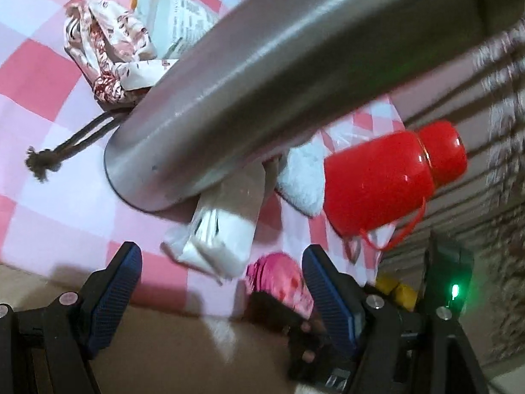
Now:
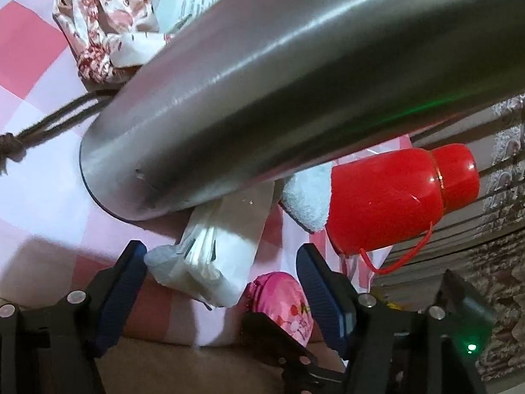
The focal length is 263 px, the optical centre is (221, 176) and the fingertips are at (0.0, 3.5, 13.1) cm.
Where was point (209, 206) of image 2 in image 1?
[212, 192]
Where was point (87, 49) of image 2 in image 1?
[100, 77]
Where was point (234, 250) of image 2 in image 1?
[235, 226]
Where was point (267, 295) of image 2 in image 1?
[268, 272]
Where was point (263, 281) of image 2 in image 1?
[264, 260]
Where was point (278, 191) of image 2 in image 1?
[272, 179]
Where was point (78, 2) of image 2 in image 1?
[86, 37]
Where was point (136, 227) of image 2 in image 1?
[154, 216]
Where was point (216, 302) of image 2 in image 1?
[224, 273]
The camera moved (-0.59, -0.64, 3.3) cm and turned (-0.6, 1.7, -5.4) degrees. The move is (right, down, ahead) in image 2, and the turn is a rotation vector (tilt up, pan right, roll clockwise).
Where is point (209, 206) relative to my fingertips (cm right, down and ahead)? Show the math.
Same point in image 1: (212, 192)
Lens distortion: small
Corrected for the turn = (212, 192) rotated by (0.6, -1.7, 5.4) degrees = (203, 188)
Disparity in y = 188 - 206 = -18 px
Pixels from centre = 188 - 176 = 12 px
Depth = (focal length × move down - pixels from centre × move ahead) / disparity = (263 × (-0.64) - 12 × 3.3) / (-18) = (-168.32 - 39.6) / (-18) = -207.92 / (-18) = 11.6 cm
Right of the camera = (x - centre x) × depth / focal length = (209 - 221) × 11.6 / 263 = -0.5 cm
Down from the camera = (y - centre y) × depth / focal length = (206 - 176) × 11.6 / 263 = 1.3 cm
Offset = (right, down, depth) - fingertips = (-0.5, 1.3, 11.6) - (0.0, 3.5, 13.1) = (-0.5, -2.2, -1.5) cm
Between the fingers? no
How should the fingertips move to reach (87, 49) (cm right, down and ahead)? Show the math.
Same point in image 1: (100, 77)
Lens distortion: too large to triangulate
Depth ≈ 11.9 cm
Right of the camera ≈ -7.4 cm
Down from the camera ≈ -7.0 cm
Offset = (right, down, depth) - fingertips = (-7.4, -7.0, 11.9) - (0.0, 3.5, 13.1) = (-7.4, -10.5, -1.2) cm
Between the fingers? no
